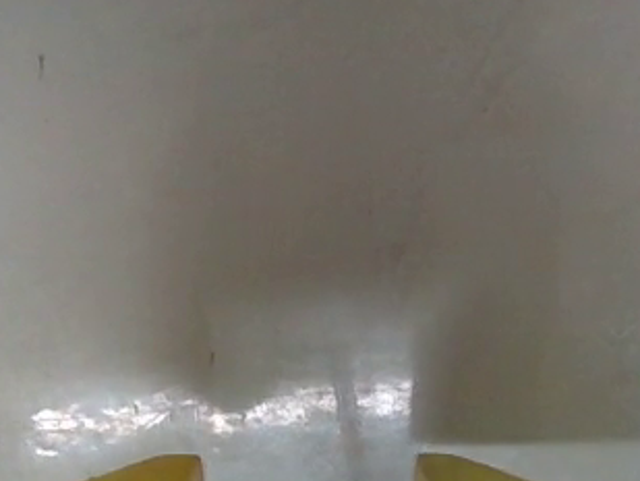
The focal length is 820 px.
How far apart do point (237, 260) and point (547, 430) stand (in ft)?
0.139

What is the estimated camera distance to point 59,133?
8.9 cm

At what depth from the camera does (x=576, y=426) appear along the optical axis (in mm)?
99

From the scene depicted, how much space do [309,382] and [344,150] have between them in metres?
0.030

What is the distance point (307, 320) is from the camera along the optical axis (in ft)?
0.316

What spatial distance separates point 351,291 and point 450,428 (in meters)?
0.022

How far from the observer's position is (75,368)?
0.335 ft

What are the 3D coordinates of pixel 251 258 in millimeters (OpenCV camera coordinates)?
(-8, 2, 93)

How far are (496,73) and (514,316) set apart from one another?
28mm

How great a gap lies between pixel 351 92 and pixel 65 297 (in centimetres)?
4.3

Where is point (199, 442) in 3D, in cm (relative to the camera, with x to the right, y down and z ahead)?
(-1.5, 2.6, 10.5)

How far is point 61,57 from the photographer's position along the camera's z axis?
0.086 metres

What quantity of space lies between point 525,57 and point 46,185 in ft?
0.178

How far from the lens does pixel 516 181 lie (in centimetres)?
8.7

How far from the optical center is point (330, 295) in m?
0.095

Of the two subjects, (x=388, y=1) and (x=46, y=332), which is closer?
(x=388, y=1)

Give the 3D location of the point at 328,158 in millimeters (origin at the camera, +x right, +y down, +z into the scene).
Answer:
(1, -9, 88)

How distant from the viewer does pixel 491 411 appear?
0.325 ft

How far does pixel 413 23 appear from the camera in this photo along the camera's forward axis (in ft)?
0.266
